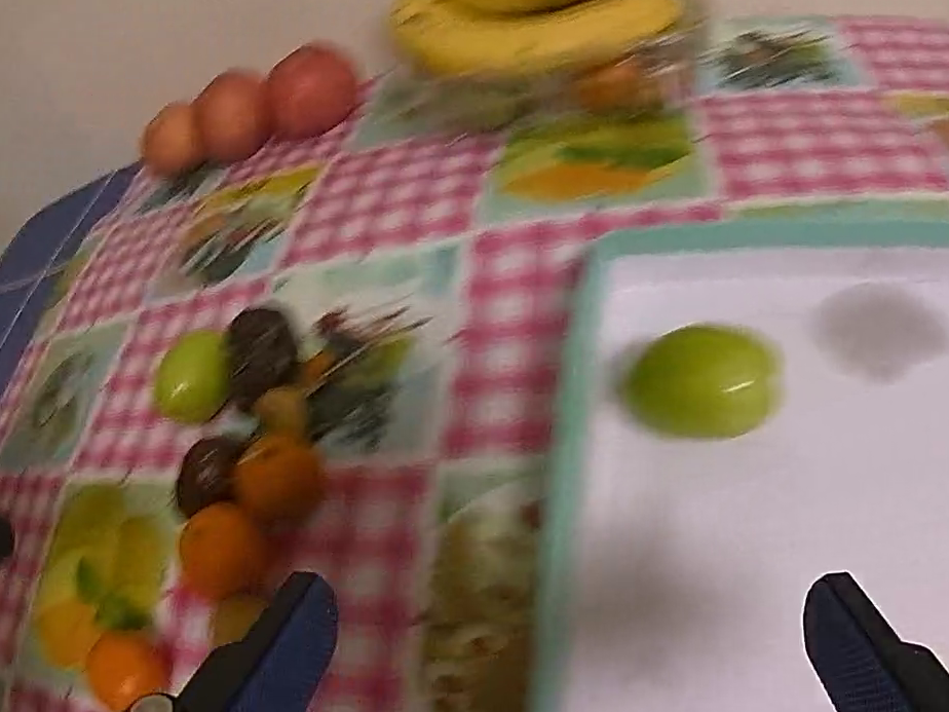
What distance is the green fruit from the camera at?
=> about 19.1 centimeters
How wide is the green fruit, so I know how far to open the claw?
=> about 3.7 centimeters
Length of the green fruit?
=> about 5.3 centimeters
